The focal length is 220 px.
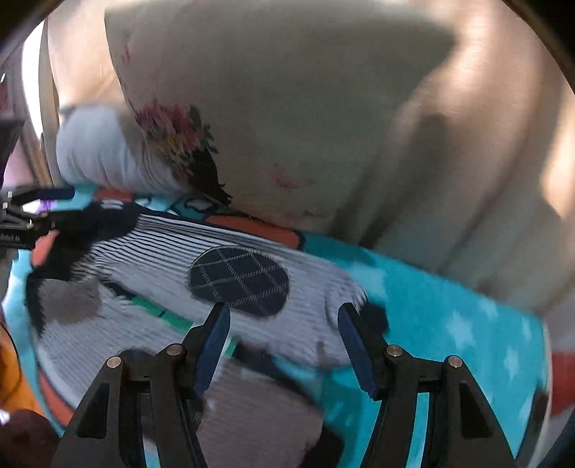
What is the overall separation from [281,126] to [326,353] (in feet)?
0.630

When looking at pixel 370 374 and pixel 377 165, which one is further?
pixel 377 165

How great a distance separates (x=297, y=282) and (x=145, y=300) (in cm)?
15.9

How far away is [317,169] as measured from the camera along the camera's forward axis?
7.49 inches

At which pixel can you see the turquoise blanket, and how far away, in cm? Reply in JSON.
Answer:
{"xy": [449, 324], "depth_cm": 19.9}

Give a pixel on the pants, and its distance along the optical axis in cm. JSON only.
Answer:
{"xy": [144, 324], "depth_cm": 17.4}

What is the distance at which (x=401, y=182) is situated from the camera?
220 mm

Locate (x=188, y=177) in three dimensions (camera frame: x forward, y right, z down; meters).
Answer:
(0.255, -0.120, -0.088)

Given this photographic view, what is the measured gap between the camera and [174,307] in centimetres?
18.9

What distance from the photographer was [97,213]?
23.6 centimetres

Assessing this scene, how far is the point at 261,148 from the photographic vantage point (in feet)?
0.577

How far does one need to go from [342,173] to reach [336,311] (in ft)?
0.426

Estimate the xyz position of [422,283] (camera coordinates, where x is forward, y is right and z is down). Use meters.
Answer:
(0.237, 0.177, 0.047)

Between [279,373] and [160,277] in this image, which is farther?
[160,277]

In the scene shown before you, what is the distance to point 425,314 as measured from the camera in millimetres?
209

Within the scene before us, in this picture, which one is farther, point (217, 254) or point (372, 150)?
point (217, 254)

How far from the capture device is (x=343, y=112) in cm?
13.4

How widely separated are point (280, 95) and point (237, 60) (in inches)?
1.65

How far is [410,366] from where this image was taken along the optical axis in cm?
6.1
